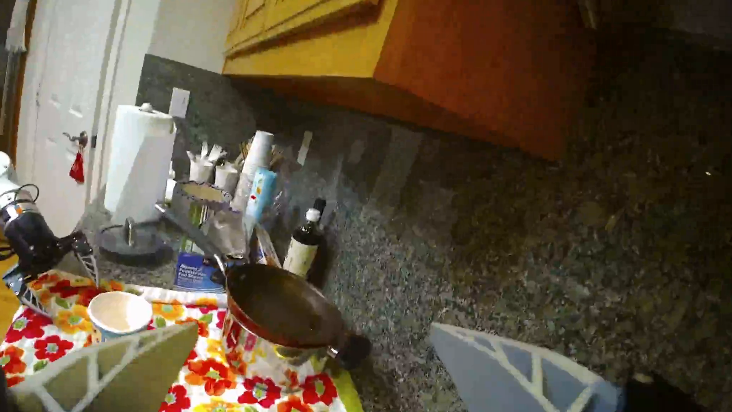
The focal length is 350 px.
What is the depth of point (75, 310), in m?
0.544
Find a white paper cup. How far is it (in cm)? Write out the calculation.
Position in the image: (116, 313)
Endpoints: (90, 319), (151, 305)
Size in the image = sqrt((151 - 90)^2 + (319 - 305)^2) = 63 px
Physical size: about 8.5 cm
Distance = focal length * physical size / size in the image = 350 * 8.5 / 63 = 47.2 cm
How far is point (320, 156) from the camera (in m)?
1.053
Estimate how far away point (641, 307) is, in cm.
28.3
